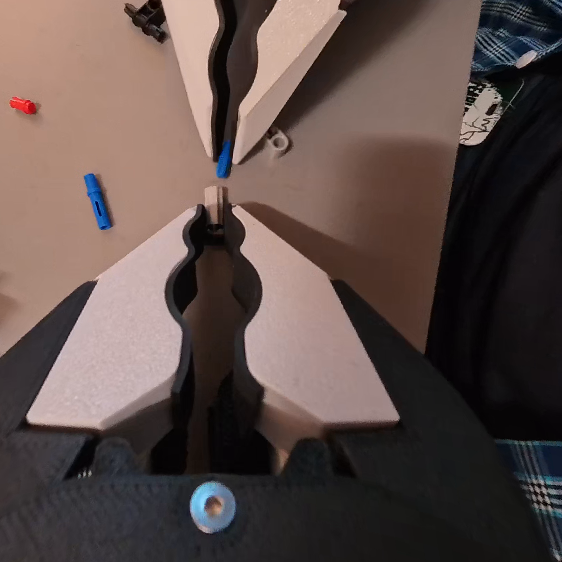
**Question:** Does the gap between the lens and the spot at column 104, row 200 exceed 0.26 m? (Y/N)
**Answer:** N

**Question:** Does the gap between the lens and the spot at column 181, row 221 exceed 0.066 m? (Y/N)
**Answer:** Y

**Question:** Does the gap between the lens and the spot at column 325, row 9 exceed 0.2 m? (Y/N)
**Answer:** N

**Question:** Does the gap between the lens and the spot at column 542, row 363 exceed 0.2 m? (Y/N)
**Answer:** N

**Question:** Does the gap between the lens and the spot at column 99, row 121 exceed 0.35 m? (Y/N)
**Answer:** N

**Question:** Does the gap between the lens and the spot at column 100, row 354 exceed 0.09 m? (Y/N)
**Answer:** N

